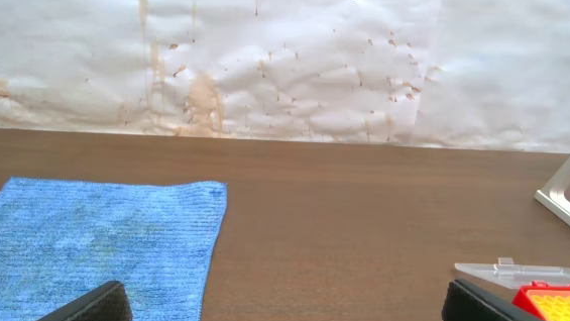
Measured sideways from the fingers, the position of the box near (566, 302) is 21 cm to the right.
The approach-axis offset between the TCP and the box near (566, 302) is 12 cm.
